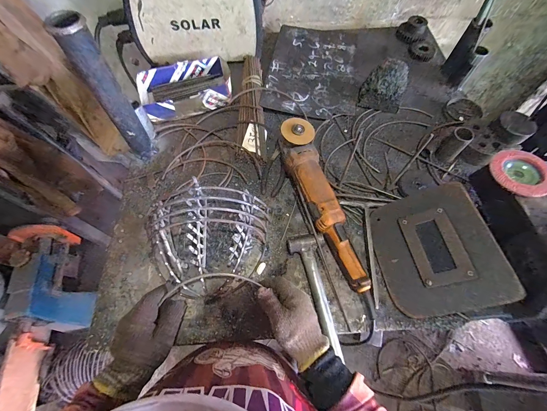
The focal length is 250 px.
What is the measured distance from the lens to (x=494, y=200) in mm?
464

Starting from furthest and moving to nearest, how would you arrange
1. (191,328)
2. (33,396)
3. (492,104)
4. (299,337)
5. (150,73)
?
(492,104)
(33,396)
(150,73)
(191,328)
(299,337)

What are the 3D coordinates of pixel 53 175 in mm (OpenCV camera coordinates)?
(-853, -118, 974)

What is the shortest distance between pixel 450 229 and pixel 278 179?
13.98 inches

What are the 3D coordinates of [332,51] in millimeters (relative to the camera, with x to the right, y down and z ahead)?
(184, -482, 785)

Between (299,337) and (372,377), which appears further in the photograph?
(372,377)

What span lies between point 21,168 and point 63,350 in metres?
0.827

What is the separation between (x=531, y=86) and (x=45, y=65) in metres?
1.873

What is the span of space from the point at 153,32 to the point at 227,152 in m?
0.385

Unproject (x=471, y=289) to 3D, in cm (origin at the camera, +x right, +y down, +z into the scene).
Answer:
(32.5, 13.7, 41.4)

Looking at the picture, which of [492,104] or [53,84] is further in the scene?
[492,104]

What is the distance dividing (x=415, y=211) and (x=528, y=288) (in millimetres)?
195

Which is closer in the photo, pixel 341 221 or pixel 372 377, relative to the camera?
pixel 341 221

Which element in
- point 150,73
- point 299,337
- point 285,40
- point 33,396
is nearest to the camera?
point 299,337

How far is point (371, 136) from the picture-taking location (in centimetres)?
64.9

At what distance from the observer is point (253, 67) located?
0.711 meters

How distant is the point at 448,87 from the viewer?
2.343ft

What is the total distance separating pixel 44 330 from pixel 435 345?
1.767 meters

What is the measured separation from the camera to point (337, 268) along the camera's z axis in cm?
51.0

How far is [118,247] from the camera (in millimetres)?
513

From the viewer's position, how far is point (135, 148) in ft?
1.885

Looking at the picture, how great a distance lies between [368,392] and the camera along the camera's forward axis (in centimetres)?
34.4

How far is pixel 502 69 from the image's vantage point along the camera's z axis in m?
1.042
